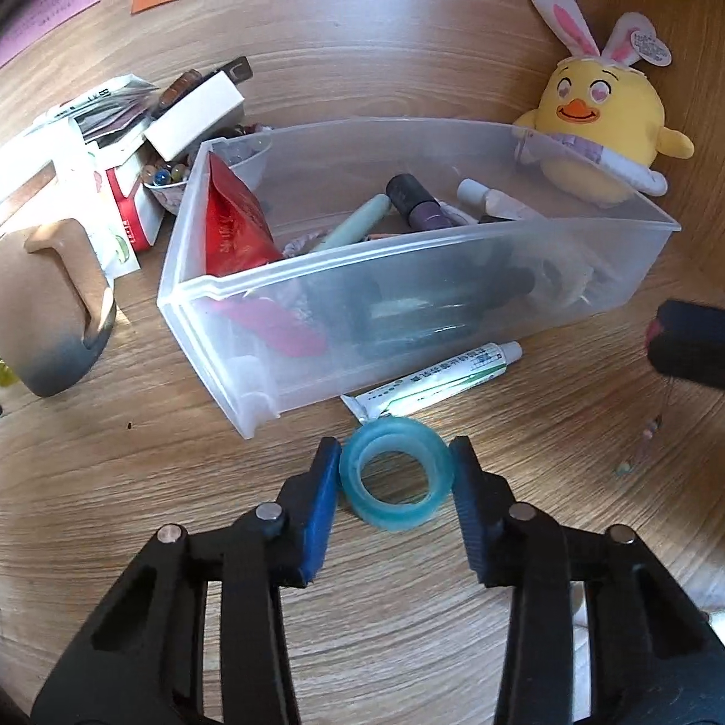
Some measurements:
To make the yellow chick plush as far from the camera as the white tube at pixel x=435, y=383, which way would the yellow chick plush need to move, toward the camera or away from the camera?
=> toward the camera
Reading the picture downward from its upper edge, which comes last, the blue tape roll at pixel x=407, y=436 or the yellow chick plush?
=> the blue tape roll
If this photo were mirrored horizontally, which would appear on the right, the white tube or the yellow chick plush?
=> the white tube
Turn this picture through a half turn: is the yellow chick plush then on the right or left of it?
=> left
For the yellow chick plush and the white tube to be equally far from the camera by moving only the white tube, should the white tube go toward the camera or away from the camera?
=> away from the camera
